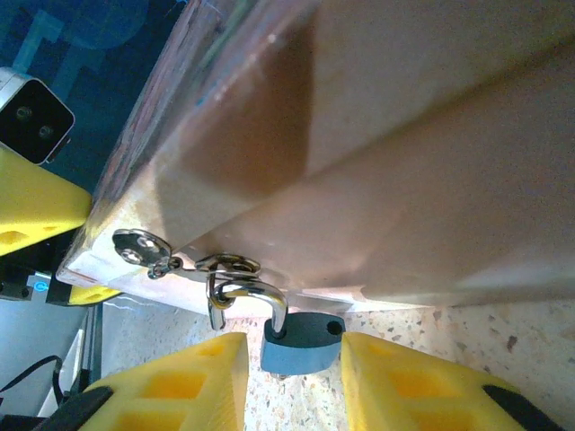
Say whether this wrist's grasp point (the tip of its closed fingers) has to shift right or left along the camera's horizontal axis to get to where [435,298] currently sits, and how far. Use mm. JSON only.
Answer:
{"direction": "right", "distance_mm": 38}

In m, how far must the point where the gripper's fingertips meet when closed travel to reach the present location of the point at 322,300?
0.027

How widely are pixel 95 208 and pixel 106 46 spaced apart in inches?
21.77

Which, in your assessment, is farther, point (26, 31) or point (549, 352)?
point (26, 31)

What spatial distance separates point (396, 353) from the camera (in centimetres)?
7.7

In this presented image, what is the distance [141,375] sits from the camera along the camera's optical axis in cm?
6.9

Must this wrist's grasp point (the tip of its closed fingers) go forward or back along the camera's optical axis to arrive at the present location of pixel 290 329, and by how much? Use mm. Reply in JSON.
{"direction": "forward", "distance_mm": 19}

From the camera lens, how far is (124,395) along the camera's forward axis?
0.062 metres

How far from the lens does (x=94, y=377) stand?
399mm

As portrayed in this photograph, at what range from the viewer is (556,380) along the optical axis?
0.072 m

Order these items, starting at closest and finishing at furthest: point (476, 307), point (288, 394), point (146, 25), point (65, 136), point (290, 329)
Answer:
point (476, 307) < point (290, 329) < point (288, 394) < point (65, 136) < point (146, 25)

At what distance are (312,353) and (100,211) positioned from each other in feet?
0.264

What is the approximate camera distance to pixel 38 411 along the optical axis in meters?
0.607

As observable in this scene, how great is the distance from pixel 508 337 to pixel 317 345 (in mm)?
52

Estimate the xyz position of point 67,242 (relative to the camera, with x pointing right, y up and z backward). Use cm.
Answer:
(-14.4, -1.6, -22.7)

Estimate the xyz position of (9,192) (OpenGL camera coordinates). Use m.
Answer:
(-0.107, 0.010, -0.133)

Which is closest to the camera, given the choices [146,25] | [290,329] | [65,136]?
[290,329]

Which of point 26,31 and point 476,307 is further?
point 26,31

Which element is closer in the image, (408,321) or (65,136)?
(408,321)

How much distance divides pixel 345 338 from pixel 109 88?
2.052ft

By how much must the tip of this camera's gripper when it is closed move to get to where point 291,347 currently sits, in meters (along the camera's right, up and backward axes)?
(-0.001, -0.005, -0.015)

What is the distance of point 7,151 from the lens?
0.137m

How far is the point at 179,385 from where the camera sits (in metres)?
0.073

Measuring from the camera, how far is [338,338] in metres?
0.112

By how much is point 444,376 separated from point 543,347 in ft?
0.089

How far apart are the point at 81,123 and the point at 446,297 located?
63.2cm

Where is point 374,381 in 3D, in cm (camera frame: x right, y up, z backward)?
(1.6, -3.0, -6.5)
